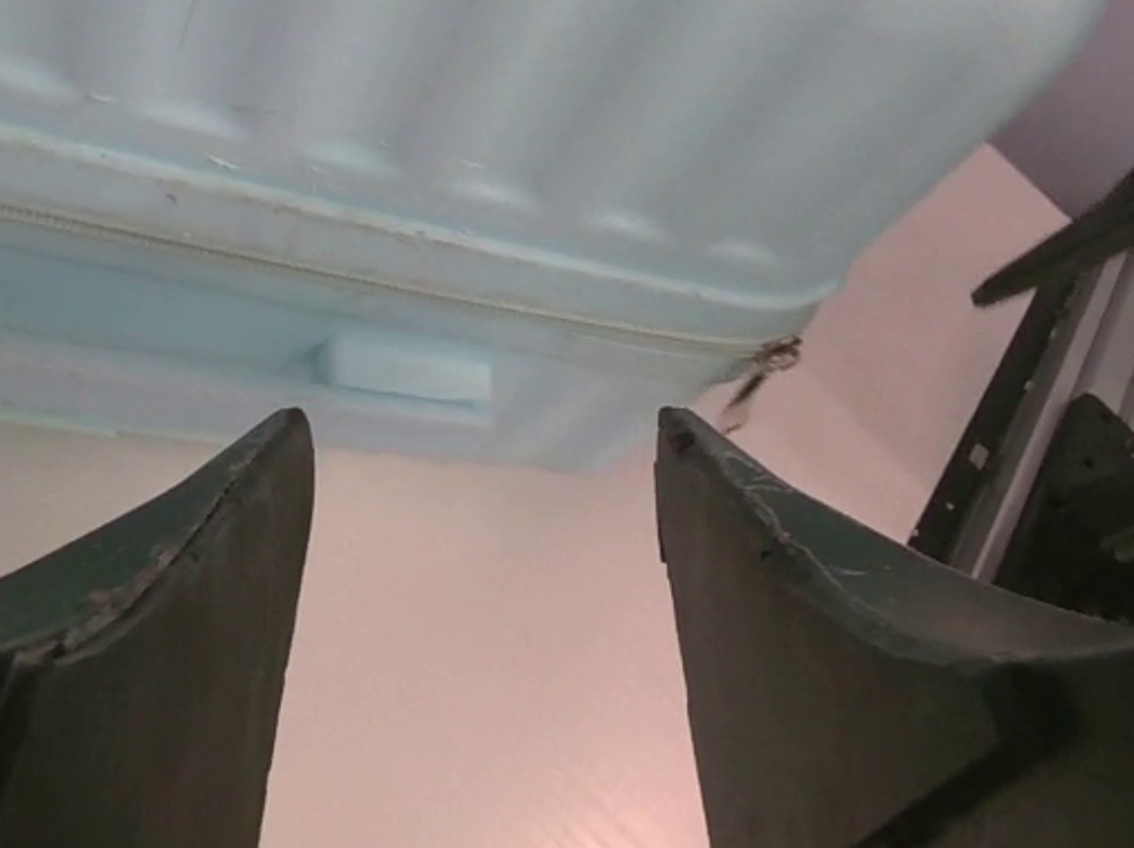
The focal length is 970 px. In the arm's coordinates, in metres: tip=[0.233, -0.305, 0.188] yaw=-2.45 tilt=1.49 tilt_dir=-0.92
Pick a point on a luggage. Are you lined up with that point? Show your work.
Luggage: at (322, 48)
Spot straight below the gripper: (256, 690)
Error right in the picture ≈ -0.034 m (as if seen from straight overhead; perspective puts the point's pixel right of the landing spot)
Error up in the picture ≈ 0.064 m
Picture right, in the arm's axes = (cos(yaw), sin(yaw)) = (cos(-2.45), sin(-2.45)) = (-0.770, -0.638)
Picture up, in the arm's axes = (-sin(yaw), cos(yaw)) = (0.638, -0.770)
Move = error right * picture right + error up * picture up = -0.034 * (-0.770, -0.638) + 0.064 * (0.638, -0.770) = (0.067, -0.028) m
Target = tip + move = (0.233, -0.305) + (0.067, -0.028) = (0.300, -0.333) m
Length of the move = sqrt(0.067^2 + (-0.028)^2) = 0.073 m
Lined up (within 0.02 m)? 0.073 >= 0.02, so no
